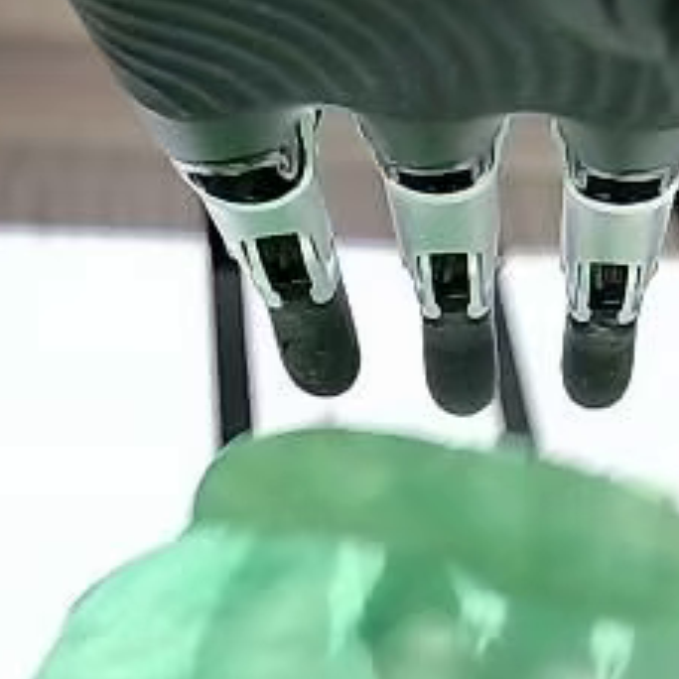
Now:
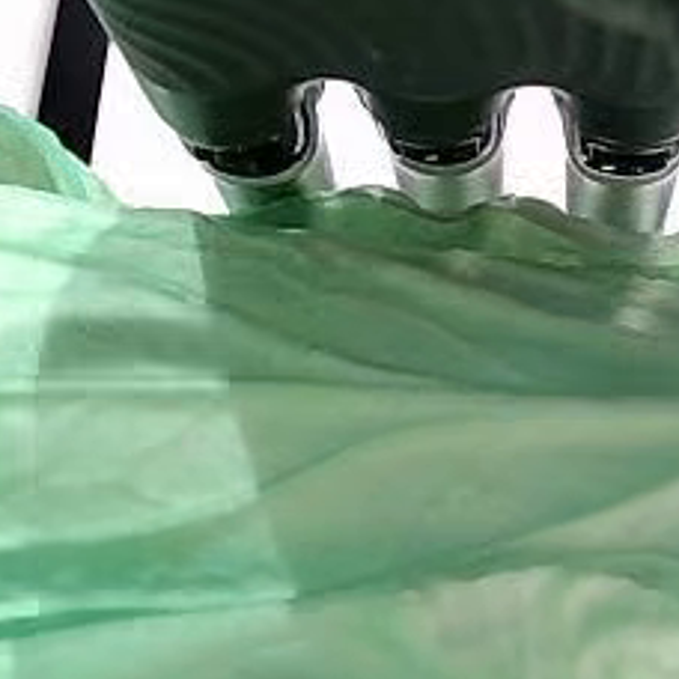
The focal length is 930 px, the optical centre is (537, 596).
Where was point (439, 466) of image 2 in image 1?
out of view
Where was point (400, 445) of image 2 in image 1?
out of view
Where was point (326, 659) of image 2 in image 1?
out of view
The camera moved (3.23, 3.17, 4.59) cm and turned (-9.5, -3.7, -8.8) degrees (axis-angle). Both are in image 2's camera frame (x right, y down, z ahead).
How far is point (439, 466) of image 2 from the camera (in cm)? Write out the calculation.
Match in image 1: out of view, so can't triangulate
Depth by eye ~ 12.1 cm
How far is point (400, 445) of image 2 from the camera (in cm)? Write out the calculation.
Match in image 1: out of view, so can't triangulate
Depth by eye ~ 12.0 cm
